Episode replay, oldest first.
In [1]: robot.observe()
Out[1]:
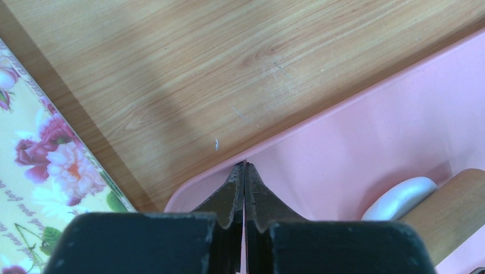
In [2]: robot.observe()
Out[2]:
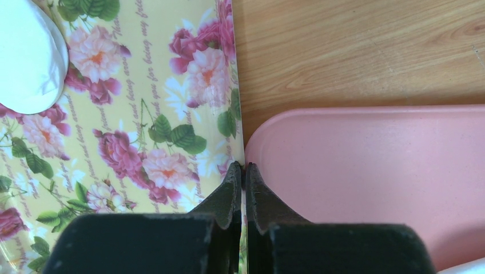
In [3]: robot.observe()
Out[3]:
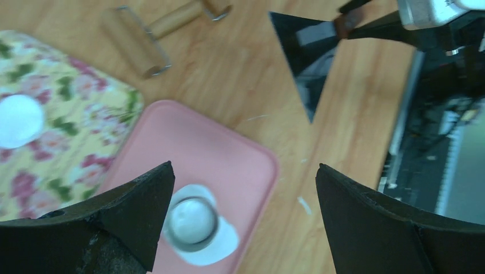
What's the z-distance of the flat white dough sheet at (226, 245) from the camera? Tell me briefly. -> 36.0 centimeters from the camera.
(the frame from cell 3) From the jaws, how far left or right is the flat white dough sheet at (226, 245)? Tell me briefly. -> Approximately 2.9 centimeters left.
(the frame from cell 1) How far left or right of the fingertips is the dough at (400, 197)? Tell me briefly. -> Roughly 10.5 centimeters right for the dough at (400, 197).
